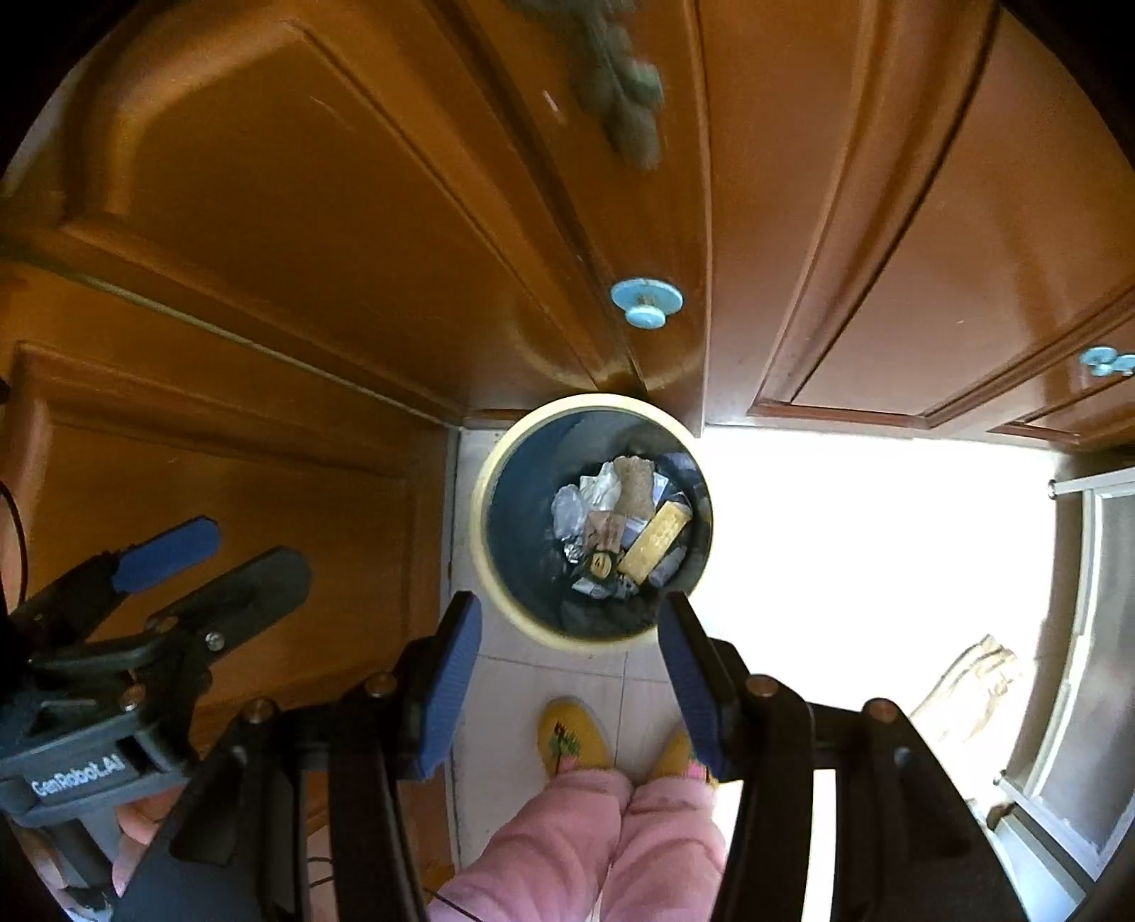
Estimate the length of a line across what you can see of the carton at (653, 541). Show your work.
Actual size: about 11.5 cm
Endpoints: (629, 576), (680, 505)
Size in pixels = sqrt((680 - 629)^2 + (576 - 505)^2) = 87 px
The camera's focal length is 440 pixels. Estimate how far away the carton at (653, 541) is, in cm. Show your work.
Distance from the camera = focal length * actual size / size in pixels = 440 * 11.5 / 87 = 58.2 cm
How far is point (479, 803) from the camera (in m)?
0.636
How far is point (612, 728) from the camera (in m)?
0.595
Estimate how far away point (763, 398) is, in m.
0.418
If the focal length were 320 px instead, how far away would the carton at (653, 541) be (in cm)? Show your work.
Distance from the camera = focal length * actual size / size in pixels = 320 * 11.5 / 87 = 42.3 cm
